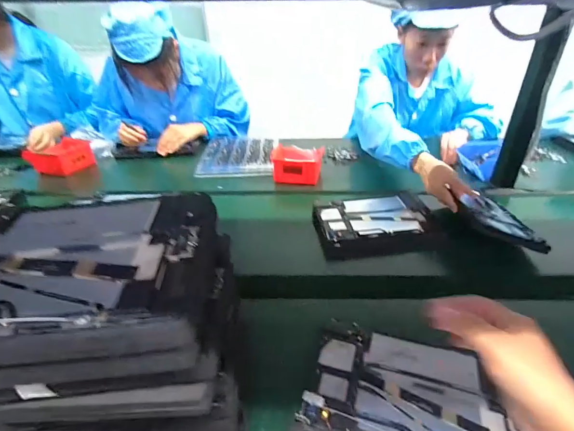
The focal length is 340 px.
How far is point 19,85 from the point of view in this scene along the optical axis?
1.173 meters

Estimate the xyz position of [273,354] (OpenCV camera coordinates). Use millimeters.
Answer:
(-17, 178, 435)

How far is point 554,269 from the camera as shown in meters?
1.656

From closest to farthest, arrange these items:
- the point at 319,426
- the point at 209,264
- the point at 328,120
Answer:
the point at 209,264 < the point at 319,426 < the point at 328,120

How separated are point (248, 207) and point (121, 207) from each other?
655mm

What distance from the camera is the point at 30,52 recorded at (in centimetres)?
115.4

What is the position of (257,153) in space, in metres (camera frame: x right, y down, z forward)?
(-0.088, -0.184, 1.012)

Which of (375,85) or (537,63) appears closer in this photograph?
(537,63)

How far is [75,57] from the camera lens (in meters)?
1.170

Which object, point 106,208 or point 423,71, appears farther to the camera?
point 423,71

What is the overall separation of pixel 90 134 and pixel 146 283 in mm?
1024

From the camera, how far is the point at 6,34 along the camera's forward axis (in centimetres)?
112.6

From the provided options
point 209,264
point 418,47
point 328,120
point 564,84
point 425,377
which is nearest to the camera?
point 209,264

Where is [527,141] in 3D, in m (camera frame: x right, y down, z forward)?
(0.533, -0.163, 0.738)

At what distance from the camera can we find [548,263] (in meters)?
1.684

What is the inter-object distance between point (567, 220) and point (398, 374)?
1590 millimetres

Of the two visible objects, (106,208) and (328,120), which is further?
(328,120)

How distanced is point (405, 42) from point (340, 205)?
0.547 metres

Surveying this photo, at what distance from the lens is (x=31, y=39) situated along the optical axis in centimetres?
115.4

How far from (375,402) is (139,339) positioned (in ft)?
0.929

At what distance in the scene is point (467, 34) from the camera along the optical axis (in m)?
0.979

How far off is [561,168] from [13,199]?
5.273ft

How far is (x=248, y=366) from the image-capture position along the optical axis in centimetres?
41.7
